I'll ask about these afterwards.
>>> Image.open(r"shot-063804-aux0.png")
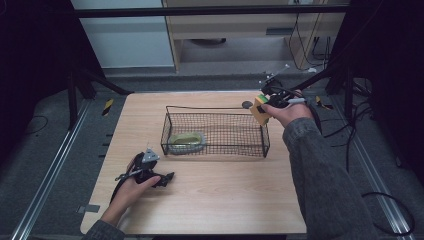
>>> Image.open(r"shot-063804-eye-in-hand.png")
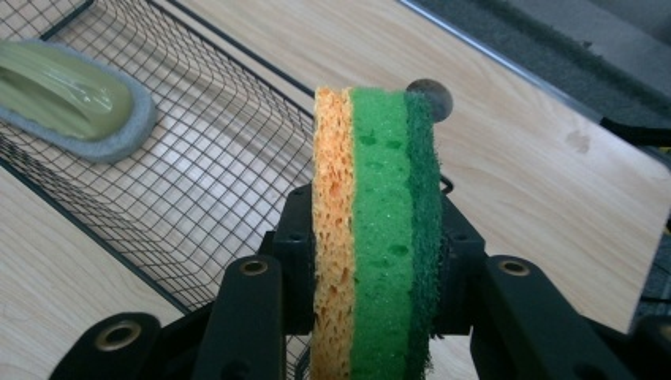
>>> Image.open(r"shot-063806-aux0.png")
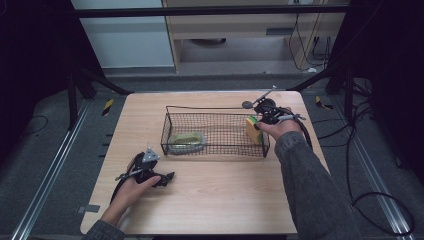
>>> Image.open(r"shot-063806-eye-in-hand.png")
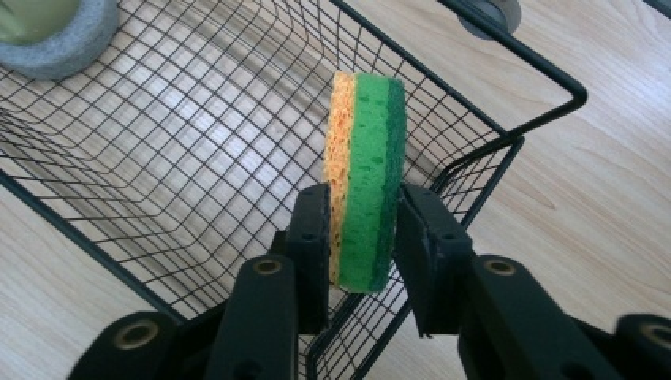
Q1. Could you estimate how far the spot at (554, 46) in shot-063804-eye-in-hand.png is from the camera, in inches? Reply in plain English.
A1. The spot at (554, 46) in shot-063804-eye-in-hand.png sits about 44.5 inches away.

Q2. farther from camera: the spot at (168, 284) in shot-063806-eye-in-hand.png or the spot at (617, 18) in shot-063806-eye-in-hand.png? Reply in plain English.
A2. The spot at (617, 18) in shot-063806-eye-in-hand.png.

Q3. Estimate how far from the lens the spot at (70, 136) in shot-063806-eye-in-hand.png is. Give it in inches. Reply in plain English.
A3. I'd estimate 8.2 inches.

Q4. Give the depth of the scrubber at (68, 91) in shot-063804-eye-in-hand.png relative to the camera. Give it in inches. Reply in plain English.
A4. I'd estimate 10.0 inches.

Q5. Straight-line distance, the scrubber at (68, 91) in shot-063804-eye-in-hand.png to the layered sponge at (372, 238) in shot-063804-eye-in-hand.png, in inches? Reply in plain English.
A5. Looks like 11.3 inches.

